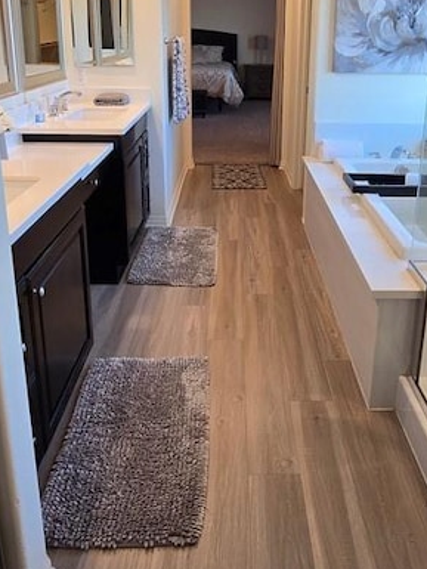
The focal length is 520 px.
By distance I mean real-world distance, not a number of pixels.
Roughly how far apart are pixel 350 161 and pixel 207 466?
7.73 ft

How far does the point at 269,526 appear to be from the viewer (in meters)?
1.73

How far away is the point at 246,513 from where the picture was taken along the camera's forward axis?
1.78 meters

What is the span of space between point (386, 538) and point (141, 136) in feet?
8.41

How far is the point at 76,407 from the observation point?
86.4 inches

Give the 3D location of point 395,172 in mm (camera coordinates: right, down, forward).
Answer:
(1200, -753, 3216)

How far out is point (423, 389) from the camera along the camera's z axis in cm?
199

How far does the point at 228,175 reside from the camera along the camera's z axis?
5.01m

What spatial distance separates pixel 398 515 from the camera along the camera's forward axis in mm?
1734

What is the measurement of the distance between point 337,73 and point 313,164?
737mm

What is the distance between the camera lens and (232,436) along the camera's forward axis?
205cm

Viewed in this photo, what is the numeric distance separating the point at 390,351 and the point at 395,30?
2.49 m

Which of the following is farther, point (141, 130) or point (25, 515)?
point (141, 130)

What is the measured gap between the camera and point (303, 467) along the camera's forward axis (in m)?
1.91

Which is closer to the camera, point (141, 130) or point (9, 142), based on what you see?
point (9, 142)

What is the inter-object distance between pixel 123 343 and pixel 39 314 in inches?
36.4

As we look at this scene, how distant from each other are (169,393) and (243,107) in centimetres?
718

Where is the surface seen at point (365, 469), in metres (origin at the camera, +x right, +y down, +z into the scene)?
(0.53, 0.59, 1.89)

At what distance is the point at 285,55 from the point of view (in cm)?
465

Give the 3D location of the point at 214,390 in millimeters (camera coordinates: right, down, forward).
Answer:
(20, 393, 2264)

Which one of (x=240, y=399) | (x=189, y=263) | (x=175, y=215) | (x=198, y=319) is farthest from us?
(x=175, y=215)

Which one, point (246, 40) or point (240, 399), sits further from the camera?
point (246, 40)

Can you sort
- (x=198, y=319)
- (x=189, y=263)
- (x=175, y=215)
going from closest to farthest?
(x=198, y=319) → (x=189, y=263) → (x=175, y=215)
